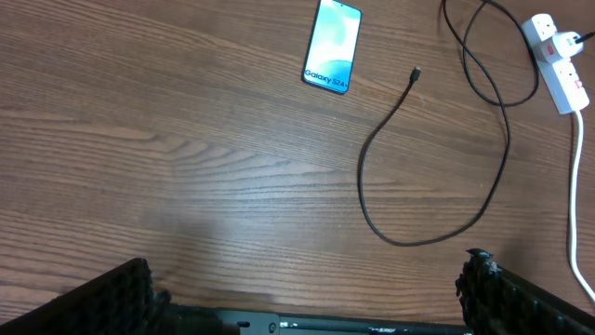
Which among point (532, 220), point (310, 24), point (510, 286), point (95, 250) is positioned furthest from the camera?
point (532, 220)

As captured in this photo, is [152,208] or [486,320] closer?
[486,320]

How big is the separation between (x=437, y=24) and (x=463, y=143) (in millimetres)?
227

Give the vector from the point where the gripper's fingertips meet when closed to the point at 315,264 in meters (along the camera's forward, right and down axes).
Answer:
(0.324, 0.025, 0.100)

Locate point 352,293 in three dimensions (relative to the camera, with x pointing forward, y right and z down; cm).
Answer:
(42.6, 7.7, 17.7)

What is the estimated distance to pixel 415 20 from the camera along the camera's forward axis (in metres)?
0.542

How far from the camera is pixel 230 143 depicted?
0.416 meters

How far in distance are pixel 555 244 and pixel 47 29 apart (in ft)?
2.818

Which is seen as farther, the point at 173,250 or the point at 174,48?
the point at 174,48

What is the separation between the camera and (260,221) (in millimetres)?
409

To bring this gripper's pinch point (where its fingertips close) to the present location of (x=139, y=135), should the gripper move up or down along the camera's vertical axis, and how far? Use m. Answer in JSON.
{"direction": "up", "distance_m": 0.076}

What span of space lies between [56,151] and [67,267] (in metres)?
0.138

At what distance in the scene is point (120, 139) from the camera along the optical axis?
0.380 meters

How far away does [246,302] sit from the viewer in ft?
1.269

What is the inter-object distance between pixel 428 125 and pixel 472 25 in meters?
0.245

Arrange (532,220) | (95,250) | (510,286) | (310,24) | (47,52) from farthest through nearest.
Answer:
1. (532,220)
2. (310,24)
3. (47,52)
4. (95,250)
5. (510,286)

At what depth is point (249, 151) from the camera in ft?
1.383

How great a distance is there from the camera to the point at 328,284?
1.376 ft

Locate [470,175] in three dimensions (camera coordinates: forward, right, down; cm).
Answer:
(51.6, 29.6, 1.2)

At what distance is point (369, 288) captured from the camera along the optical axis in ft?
1.425

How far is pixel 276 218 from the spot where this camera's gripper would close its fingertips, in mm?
324

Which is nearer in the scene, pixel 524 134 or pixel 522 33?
pixel 524 134

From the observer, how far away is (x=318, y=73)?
18.28 inches

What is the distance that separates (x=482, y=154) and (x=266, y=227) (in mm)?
403

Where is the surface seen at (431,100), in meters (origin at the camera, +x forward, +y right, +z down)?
(0.521, 0.231, -0.117)

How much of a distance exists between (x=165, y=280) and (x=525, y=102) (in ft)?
2.276

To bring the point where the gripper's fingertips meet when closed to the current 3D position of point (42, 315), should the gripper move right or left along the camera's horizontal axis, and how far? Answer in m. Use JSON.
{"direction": "left", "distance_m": 0.047}
